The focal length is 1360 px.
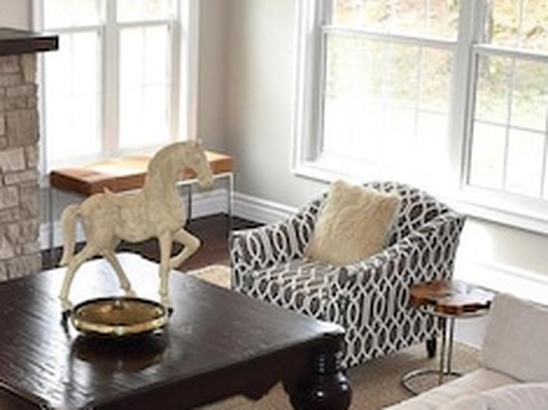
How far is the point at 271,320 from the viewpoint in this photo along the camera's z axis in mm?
5808

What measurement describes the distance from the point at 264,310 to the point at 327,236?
124cm

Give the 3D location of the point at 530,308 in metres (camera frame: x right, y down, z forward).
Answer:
(1.01, 0.41, 5.49)

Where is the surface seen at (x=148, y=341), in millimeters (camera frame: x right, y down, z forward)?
(-508, 552, 5468)

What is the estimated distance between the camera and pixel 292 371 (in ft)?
18.5

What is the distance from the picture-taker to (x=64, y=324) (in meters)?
5.61

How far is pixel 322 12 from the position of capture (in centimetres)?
895

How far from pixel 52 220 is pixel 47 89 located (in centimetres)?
83

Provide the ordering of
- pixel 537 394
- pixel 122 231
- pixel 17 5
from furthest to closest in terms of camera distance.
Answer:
1. pixel 17 5
2. pixel 122 231
3. pixel 537 394

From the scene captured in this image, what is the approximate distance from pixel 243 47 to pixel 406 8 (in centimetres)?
134

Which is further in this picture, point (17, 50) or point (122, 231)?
point (17, 50)

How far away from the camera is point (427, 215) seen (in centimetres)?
705

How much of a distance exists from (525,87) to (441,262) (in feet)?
4.81

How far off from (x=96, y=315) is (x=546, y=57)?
3.42 m

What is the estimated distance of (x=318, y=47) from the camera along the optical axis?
355 inches

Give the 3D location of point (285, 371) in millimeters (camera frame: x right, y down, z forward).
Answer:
(47, 684, 5589)

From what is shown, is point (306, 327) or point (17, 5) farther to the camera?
point (17, 5)

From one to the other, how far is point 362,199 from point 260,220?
8.12 ft

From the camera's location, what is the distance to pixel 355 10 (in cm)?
883

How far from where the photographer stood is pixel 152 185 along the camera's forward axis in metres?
5.55

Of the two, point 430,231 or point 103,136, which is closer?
point 430,231

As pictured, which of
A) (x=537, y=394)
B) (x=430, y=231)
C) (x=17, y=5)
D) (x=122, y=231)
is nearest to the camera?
(x=537, y=394)

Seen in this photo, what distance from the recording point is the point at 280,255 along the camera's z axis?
7.06m
